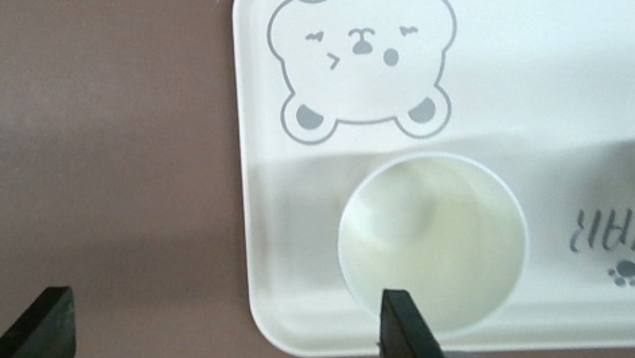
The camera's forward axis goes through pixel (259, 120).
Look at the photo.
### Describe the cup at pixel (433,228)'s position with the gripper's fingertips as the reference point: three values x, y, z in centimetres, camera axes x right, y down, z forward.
(10.8, -0.2, 12.7)

